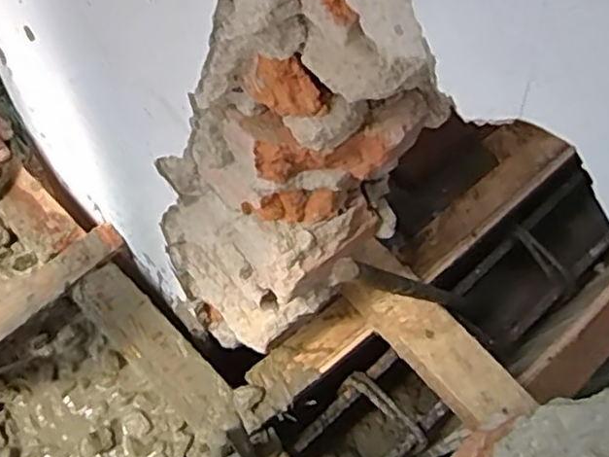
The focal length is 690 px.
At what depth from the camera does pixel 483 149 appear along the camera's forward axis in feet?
4.331

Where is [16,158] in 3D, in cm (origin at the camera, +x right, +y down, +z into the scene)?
(-30.0, -7.3, 70.9)

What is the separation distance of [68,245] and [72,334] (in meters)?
0.091

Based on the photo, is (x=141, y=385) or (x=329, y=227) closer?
(x=329, y=227)

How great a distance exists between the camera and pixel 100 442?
25.75 inches

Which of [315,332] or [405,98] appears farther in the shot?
[315,332]

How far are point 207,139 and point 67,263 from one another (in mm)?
359

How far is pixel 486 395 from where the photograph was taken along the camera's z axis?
64.4 centimetres

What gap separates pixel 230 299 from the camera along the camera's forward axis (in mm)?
578

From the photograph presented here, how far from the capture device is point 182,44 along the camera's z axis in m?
0.301

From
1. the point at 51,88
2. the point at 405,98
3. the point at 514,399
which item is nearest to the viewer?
the point at 405,98

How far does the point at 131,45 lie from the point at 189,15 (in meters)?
0.083

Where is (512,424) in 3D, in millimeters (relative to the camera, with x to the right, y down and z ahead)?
(148, 140, 497)

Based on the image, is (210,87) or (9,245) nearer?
(210,87)

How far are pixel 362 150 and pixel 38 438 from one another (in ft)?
1.546

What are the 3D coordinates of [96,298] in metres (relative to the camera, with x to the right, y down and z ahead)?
(-0.205, 0.069, 0.673)

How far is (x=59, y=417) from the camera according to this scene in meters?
0.667

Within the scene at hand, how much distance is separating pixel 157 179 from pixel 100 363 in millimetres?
295

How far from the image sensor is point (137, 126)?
0.427m

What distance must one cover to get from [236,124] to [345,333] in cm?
38.1

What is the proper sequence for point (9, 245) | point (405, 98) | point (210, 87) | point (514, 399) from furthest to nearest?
point (9, 245), point (514, 399), point (405, 98), point (210, 87)

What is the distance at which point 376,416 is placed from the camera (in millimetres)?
917

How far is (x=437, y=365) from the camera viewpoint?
0.653m
